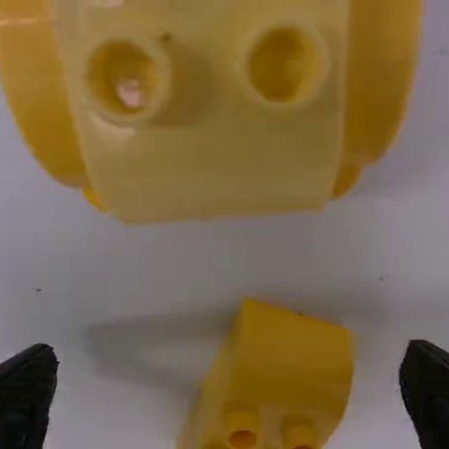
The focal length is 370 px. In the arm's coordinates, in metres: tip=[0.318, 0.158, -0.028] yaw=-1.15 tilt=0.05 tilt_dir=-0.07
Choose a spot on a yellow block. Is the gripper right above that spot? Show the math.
Yellow block: pixel (277, 387)
Where the gripper would land: (232, 363)
Gap right in the image ≈ 0.010 m
Gap up in the image ≈ 0.001 m
Image right, in the arm's axes = (cos(yaw), sin(yaw)) = (cos(-1.15), sin(-1.15)) = (0.408, -0.913)
Image up, in the arm's axes = (-sin(yaw), cos(yaw)) = (0.913, 0.408)
Move = gap right × image right + gap up × image up = 0.010 × (0.408, -0.913) + 0.001 × (0.913, 0.408) = (0.005, -0.009) m
Target = tip + move = (0.318, 0.158) + (0.005, -0.009) = (0.323, 0.149) m
Length of the move = √(0.005² + (-0.009)²) = 0.010 m
Lined up (within 0.02 m)? 0.010 < 0.02, so yes
